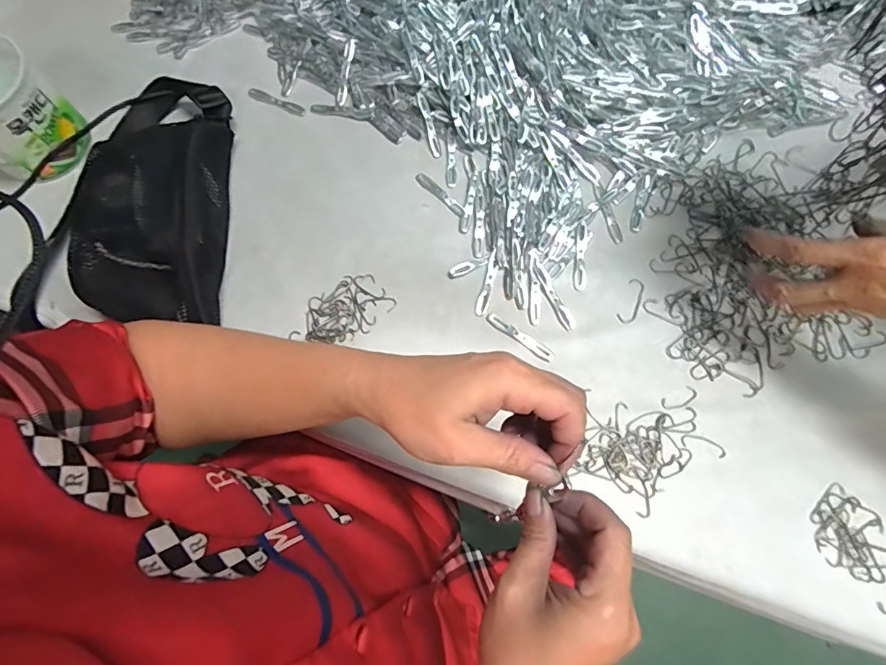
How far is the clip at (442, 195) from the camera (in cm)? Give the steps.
Opposite edges: (416, 175), (463, 214)
Actual size: about 6.1 cm
Size in the image = sqrt((463 - 416)^2 + (214 - 175)^2) = 61 px
Focal length: about 470 px
Depth = focal length * actual size / size in the image = 470 * 6.1 / 61 = 47.0 cm
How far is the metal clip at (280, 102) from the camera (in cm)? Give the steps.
Opposite edges: (248, 91), (305, 113)
Actual size: about 6.6 cm
Size in the image = sqrt((305 - 248)^2 + (113 - 91)^2) = 61 px
Depth = focal length * actual size / size in the image = 470 * 6.6 / 61 = 50.9 cm
